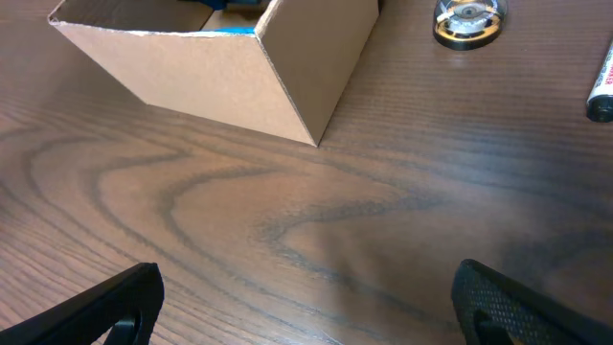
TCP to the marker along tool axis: 9.6 centimeters.
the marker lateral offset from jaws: Right 15.8 centimeters.
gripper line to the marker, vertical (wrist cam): Up 3.9 centimeters.
